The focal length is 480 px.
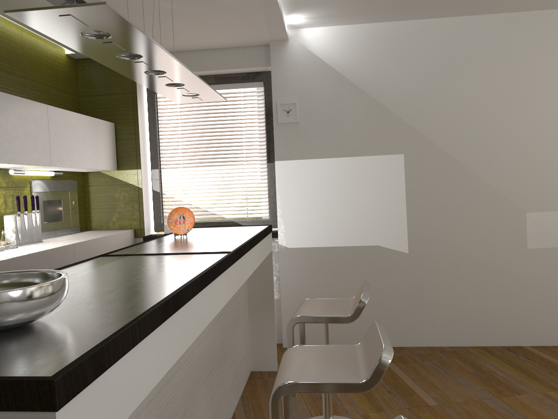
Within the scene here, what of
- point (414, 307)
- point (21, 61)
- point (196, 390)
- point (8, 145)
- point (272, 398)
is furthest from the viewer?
point (414, 307)

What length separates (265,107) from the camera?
444 cm

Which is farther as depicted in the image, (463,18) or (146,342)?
(463,18)

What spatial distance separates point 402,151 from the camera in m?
4.08

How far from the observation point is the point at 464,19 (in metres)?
3.97

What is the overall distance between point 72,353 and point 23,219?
110 inches

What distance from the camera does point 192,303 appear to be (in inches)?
61.9

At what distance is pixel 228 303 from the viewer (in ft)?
9.99

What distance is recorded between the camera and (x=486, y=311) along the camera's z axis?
13.4 feet

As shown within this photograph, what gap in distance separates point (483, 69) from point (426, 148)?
2.57 ft

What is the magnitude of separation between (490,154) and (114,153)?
327 centimetres

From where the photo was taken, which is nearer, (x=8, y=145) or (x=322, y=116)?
(x=8, y=145)

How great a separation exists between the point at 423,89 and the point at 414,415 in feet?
8.31

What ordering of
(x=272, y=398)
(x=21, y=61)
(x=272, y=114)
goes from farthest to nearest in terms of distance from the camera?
(x=272, y=114) → (x=21, y=61) → (x=272, y=398)

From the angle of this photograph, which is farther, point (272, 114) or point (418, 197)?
point (272, 114)

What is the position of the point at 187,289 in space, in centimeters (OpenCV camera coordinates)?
(-28, 25, 151)

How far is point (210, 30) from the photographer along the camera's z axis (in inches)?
150

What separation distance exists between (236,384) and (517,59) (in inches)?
131

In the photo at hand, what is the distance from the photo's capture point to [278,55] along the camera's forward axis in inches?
163

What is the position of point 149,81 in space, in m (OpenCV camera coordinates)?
(-0.66, -0.65, 2.45)

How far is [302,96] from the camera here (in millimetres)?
4139

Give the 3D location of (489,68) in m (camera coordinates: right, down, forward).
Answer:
(1.72, -1.16, 3.97)

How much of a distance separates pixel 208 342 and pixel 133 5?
88.2 inches
